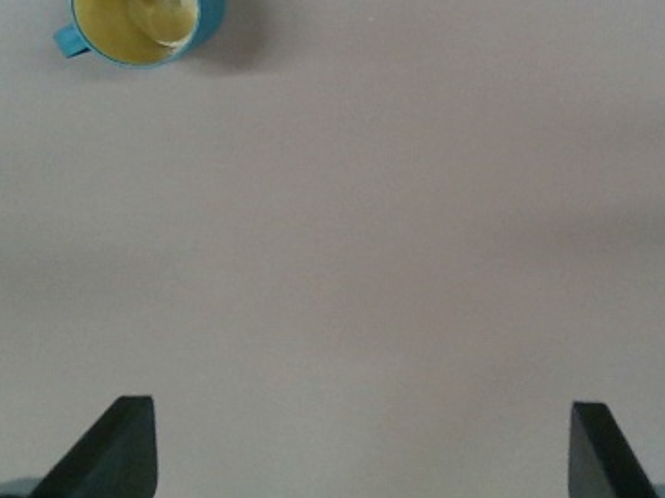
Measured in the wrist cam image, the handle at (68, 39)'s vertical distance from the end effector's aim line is 4 in up.
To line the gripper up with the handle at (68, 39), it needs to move 9 in to the left.
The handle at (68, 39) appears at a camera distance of 18 in.
